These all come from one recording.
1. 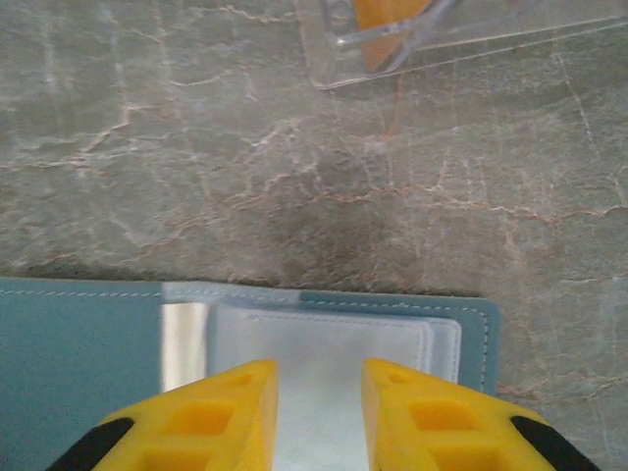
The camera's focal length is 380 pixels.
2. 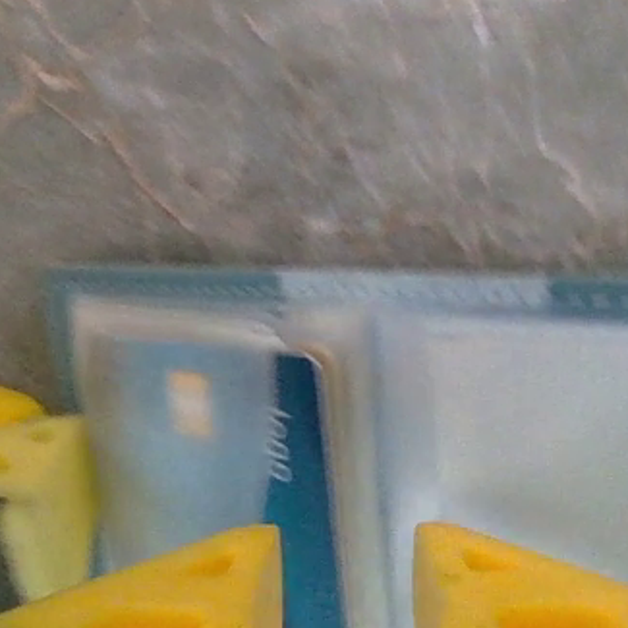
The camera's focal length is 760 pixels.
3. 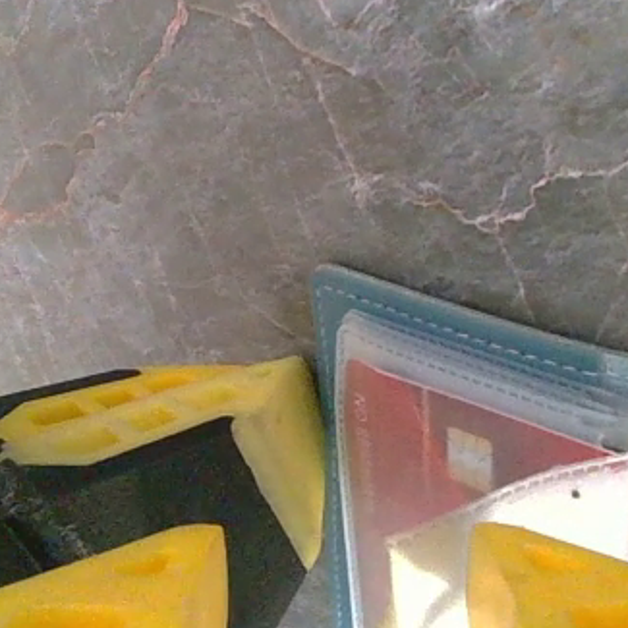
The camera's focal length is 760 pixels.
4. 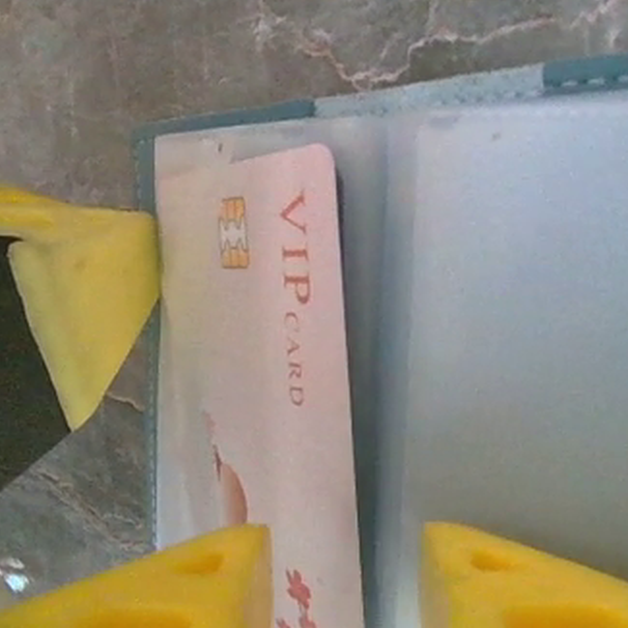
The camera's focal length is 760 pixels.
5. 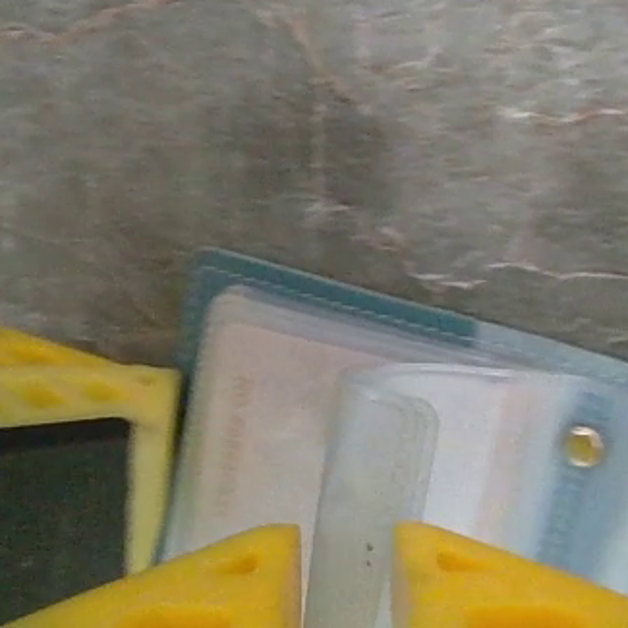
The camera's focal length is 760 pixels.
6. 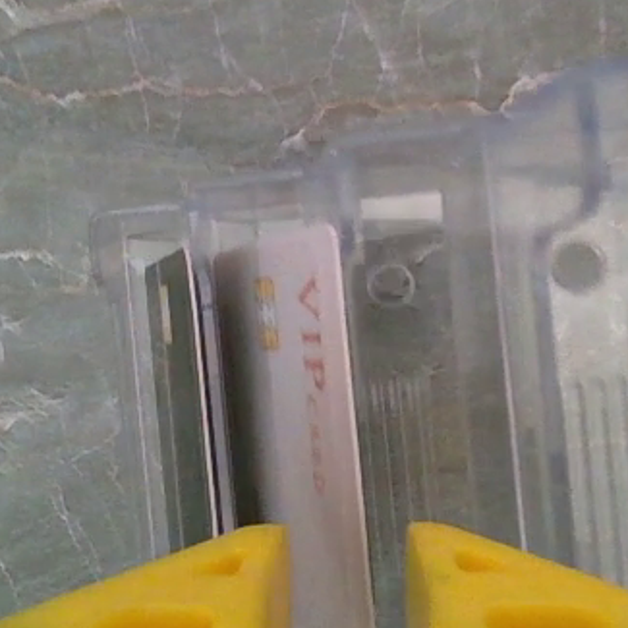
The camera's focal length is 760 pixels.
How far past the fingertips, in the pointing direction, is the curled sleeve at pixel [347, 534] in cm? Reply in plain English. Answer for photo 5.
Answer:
Around 3.6 cm to go.
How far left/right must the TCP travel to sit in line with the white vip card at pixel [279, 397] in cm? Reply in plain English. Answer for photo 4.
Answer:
I'd say 1.1 cm to the left.
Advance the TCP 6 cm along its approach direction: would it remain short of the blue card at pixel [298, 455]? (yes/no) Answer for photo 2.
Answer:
no
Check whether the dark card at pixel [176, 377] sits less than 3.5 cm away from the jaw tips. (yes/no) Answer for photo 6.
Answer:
no
